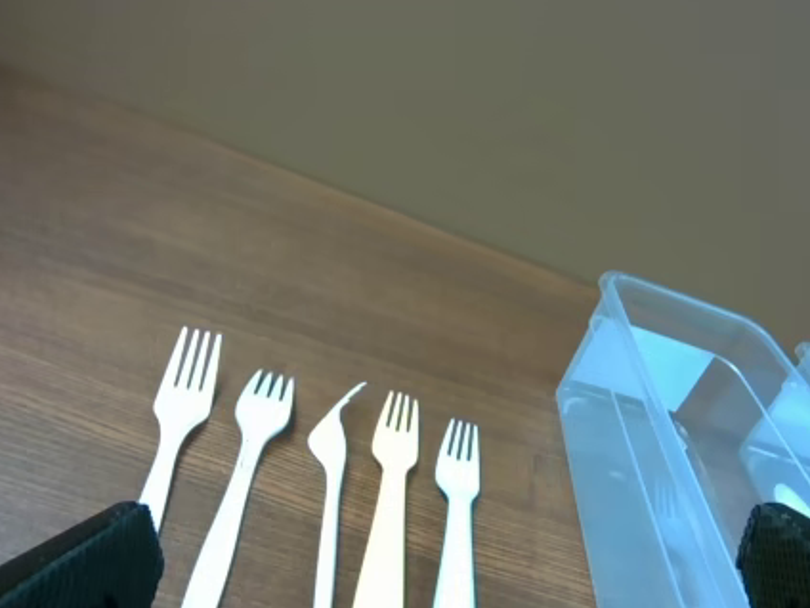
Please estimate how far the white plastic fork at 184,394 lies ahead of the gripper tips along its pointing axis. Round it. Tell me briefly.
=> Approx. 8 in.
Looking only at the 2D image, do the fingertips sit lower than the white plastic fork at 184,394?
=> Yes.
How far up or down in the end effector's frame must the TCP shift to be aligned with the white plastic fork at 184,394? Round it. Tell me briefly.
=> It's 4 in down in the gripper's frame.
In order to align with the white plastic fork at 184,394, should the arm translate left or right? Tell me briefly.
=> The answer is left.
